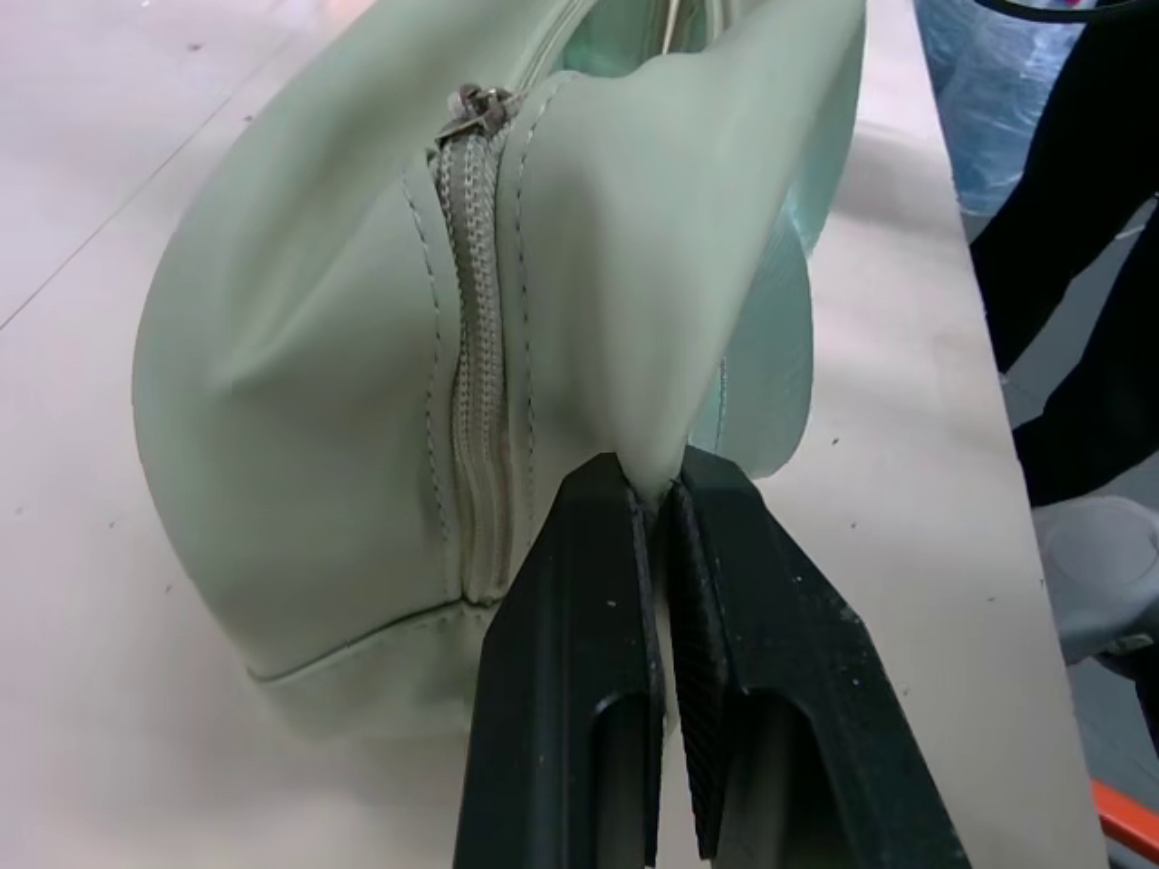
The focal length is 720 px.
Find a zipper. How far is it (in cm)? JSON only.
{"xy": [464, 163], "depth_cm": 9.0}
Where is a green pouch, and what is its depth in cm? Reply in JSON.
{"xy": [417, 308], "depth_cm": 9.0}
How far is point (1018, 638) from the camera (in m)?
0.219
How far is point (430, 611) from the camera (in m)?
0.115
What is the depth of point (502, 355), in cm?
9.6
